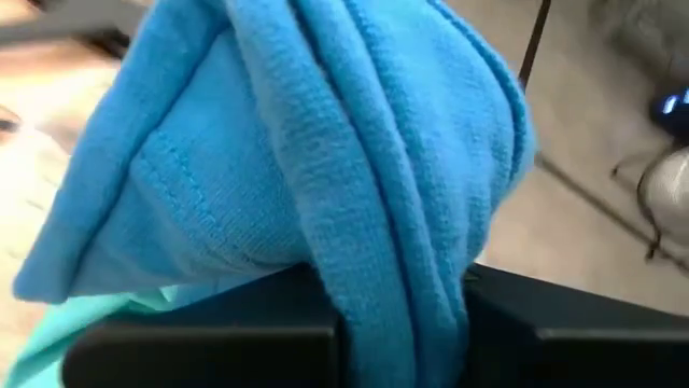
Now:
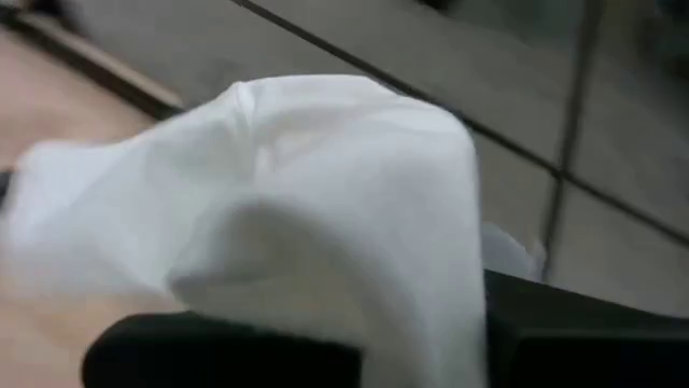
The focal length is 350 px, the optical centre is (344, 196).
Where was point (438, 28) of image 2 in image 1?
out of view
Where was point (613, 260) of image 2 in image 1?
[533, 211]
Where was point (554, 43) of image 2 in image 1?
out of view
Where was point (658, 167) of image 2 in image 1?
[582, 129]
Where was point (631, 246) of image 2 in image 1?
[550, 199]
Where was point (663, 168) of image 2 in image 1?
[587, 130]
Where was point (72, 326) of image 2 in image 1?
out of view
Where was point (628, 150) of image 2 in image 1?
[561, 110]
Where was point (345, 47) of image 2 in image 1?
out of view
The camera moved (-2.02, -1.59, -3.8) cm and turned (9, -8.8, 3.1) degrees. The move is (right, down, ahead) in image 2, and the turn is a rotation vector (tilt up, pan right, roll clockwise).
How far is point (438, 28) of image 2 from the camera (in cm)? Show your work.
In image 1: out of view, so can't triangulate
Estimated depth ≈ 227.8 cm
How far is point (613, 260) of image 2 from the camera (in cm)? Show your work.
In image 1: (533, 211)
Lens distortion: small
With the camera's turn undone = (533, 211) rotated by (-9, 8.8, -3.1) degrees = (616, 258)
Disparity in x = 616 − 613 = 3 px, too small to triangulate
Estimated depth ≈ 158.2 cm
